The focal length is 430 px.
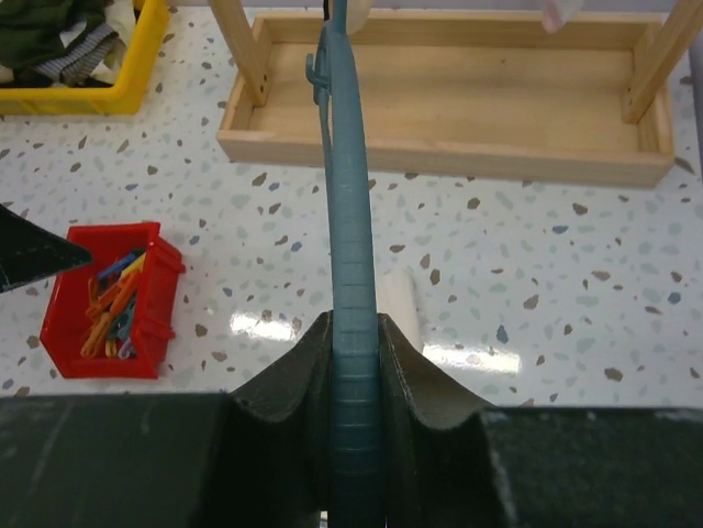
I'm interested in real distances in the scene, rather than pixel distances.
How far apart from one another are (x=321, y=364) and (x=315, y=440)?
0.88 inches

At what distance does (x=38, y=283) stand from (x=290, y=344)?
381 mm

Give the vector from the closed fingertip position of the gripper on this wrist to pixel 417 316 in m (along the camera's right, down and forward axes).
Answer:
(0.071, 0.037, 0.373)

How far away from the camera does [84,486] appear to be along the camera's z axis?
0.03 m

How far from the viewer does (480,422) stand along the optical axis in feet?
0.11

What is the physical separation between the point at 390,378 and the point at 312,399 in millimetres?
19

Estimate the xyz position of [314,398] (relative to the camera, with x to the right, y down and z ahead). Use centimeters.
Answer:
(-0.8, 2.3, 7.8)

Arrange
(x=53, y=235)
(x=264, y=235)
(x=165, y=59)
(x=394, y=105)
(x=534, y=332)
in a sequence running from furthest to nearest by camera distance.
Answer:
1. (x=165, y=59)
2. (x=394, y=105)
3. (x=264, y=235)
4. (x=534, y=332)
5. (x=53, y=235)

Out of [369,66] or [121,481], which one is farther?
[369,66]

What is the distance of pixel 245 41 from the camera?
0.57 metres

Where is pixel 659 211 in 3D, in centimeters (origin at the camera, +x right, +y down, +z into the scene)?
(37.2, -7.3, 53.0)

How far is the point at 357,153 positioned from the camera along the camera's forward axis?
12.9 centimetres

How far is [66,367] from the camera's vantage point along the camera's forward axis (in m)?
0.51

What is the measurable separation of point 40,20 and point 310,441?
81.0 centimetres

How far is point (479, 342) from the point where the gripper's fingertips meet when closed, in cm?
38.5

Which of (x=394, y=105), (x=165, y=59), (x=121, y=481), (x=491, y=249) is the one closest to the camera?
(x=121, y=481)

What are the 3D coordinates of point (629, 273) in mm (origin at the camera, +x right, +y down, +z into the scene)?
(321, 3, 509)

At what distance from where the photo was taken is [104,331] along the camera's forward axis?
515mm

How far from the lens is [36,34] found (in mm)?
622

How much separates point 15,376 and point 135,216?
25.7 centimetres

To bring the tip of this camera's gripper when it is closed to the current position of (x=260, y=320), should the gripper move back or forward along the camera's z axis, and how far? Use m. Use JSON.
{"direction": "forward", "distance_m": 0.393}

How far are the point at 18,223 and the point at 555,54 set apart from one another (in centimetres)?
68.4

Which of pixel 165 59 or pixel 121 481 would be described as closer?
pixel 121 481

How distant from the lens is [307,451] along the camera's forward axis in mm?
68

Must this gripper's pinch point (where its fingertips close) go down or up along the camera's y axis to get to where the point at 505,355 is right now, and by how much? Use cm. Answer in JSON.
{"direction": "down", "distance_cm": 8.0}

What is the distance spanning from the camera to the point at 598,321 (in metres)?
0.49
